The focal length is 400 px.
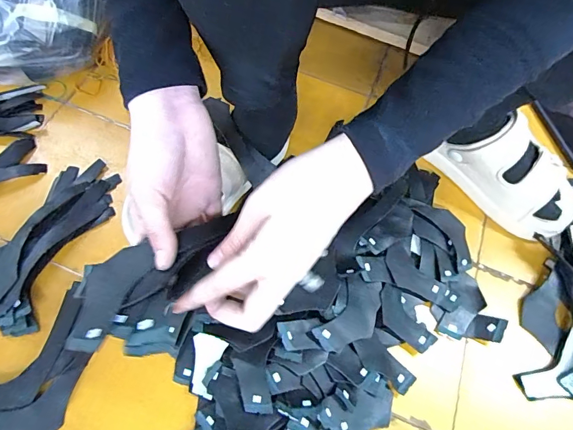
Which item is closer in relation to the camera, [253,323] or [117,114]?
[253,323]

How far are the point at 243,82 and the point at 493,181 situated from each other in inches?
13.34

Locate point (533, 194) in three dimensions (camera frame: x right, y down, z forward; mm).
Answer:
(297, -26, 502)

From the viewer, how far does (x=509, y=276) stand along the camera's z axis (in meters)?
0.525

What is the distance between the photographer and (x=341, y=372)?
0.424 meters

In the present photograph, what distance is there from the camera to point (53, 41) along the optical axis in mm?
494

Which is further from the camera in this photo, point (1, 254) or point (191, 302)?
point (1, 254)

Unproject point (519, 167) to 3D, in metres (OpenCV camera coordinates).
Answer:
(0.289, -0.060, 0.512)

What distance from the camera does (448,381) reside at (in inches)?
18.31

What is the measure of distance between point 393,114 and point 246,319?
0.537 ft

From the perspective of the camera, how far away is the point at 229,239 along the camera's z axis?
0.901ft

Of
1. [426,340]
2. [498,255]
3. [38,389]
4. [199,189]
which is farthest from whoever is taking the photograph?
[498,255]

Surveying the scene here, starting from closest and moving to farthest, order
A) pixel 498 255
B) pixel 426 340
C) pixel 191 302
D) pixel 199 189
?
pixel 191 302 < pixel 199 189 < pixel 426 340 < pixel 498 255

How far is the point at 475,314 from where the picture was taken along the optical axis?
49.2cm

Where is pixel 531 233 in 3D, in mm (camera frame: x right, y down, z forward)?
(308, 22, 529)

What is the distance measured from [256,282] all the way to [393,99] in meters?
0.149

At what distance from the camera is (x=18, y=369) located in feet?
1.374

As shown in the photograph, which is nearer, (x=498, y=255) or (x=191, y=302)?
(x=191, y=302)

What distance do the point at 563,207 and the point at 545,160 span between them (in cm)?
6.5

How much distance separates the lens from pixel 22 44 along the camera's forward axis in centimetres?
47.5

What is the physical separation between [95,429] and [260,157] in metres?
0.323

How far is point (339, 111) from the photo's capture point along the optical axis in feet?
1.962
